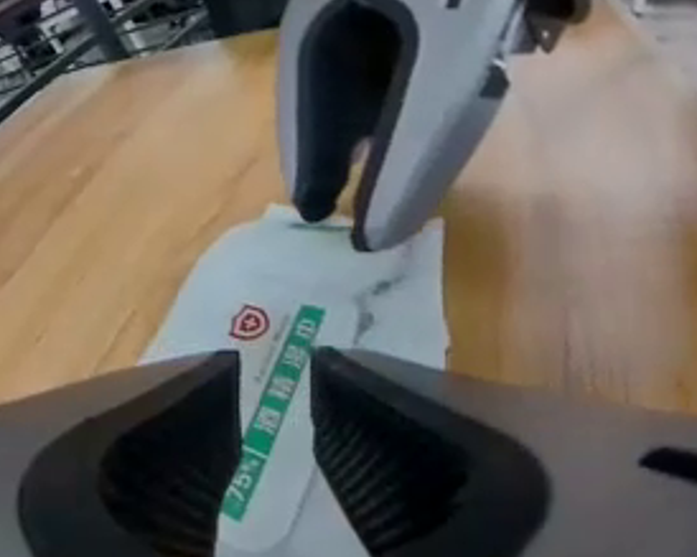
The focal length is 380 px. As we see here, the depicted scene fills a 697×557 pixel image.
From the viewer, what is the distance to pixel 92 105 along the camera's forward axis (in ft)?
1.451

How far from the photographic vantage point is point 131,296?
0.236 m

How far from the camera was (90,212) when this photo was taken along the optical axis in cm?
29.5

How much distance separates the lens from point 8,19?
0.506m

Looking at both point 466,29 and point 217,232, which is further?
point 217,232

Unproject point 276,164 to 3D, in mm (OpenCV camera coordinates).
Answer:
(-56, -88, 284)

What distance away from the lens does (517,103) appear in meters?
0.265

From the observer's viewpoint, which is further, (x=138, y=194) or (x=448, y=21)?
(x=138, y=194)

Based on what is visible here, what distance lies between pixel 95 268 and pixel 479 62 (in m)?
0.287

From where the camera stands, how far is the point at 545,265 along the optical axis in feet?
0.642

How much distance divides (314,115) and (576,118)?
20.9 centimetres

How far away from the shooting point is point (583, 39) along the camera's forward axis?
0.293 m

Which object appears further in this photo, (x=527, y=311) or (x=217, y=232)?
(x=217, y=232)

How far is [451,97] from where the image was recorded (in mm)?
104

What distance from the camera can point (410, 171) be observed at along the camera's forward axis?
0.391 ft

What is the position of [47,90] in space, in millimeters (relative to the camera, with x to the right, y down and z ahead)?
(-615, -358, 561)

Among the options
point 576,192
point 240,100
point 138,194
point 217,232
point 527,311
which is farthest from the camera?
point 240,100

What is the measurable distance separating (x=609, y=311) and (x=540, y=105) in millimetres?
166

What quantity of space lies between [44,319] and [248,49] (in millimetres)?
402

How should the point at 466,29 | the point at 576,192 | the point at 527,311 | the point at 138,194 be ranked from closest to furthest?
the point at 466,29, the point at 527,311, the point at 576,192, the point at 138,194

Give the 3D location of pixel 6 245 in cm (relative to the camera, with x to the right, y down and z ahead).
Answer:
(-33.9, -1.3, 29.4)

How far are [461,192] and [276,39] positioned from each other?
361 mm
